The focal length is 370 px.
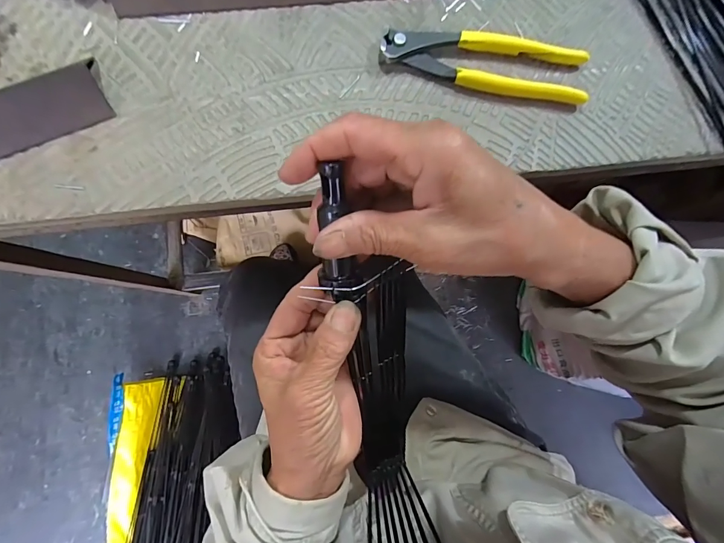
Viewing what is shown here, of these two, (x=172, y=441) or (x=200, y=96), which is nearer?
(x=200, y=96)

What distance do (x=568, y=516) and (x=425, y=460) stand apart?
0.159 meters

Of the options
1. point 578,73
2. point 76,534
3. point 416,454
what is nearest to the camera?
point 578,73

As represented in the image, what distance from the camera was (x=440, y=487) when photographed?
12.01 inches

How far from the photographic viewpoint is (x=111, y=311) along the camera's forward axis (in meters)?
1.043

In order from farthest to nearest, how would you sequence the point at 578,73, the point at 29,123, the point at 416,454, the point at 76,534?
1. the point at 76,534
2. the point at 416,454
3. the point at 578,73
4. the point at 29,123

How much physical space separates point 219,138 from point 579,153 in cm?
28.0

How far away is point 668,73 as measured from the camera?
12.44 inches

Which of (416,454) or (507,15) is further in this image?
(416,454)

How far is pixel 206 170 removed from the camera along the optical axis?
0.273m

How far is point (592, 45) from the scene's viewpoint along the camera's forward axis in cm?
31.4

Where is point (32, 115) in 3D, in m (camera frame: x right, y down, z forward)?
(-0.229, -0.109, 0.260)

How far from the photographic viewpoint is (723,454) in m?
0.198

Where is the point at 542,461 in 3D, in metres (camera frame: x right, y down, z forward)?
(0.189, 0.199, 0.391)

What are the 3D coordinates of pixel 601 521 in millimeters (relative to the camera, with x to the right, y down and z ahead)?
(137, 143, 213)

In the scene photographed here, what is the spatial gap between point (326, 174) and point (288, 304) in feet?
0.282

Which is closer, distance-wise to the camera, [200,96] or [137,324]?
[200,96]

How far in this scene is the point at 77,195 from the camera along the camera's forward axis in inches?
10.36

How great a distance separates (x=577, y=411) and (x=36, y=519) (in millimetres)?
1416

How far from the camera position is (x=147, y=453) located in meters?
0.967

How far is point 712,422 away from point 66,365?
1.282 metres

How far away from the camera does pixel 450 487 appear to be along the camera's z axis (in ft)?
0.994

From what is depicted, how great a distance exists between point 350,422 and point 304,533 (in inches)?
2.59
